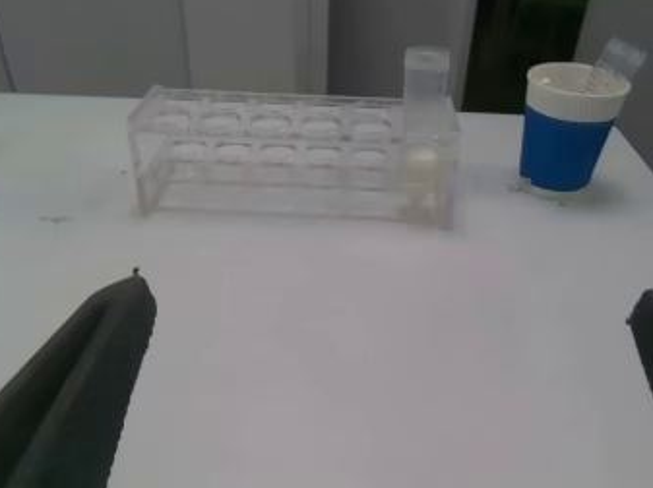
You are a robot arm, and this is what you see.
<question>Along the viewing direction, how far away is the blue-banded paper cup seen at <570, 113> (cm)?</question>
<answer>It's about 47.0 centimeters away.</answer>
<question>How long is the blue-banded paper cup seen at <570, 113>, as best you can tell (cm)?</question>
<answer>Looks like 10.1 centimeters.</answer>
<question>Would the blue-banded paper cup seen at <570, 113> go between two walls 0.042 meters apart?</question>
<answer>No.</answer>
